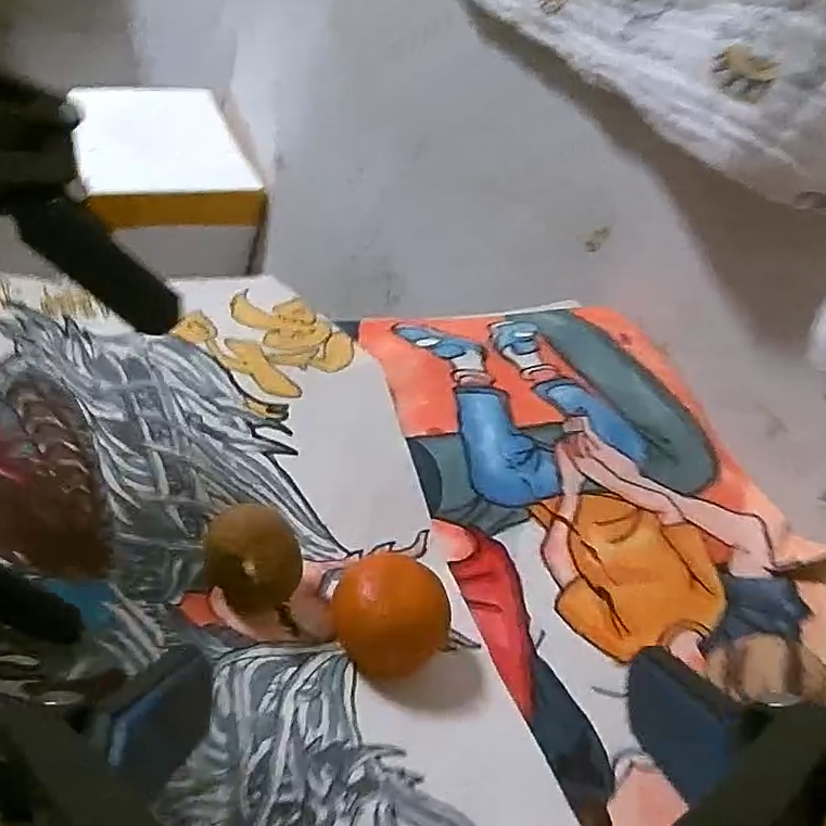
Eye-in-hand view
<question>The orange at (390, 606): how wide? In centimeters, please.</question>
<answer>3.2 centimeters</answer>
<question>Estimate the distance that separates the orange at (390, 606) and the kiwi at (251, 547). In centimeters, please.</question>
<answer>4.1 centimeters</answer>
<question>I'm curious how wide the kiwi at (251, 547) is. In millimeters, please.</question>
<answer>27 millimeters</answer>
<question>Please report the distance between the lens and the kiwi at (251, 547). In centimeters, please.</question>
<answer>21.5 centimeters</answer>
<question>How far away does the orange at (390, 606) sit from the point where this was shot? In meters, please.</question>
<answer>0.216 meters</answer>
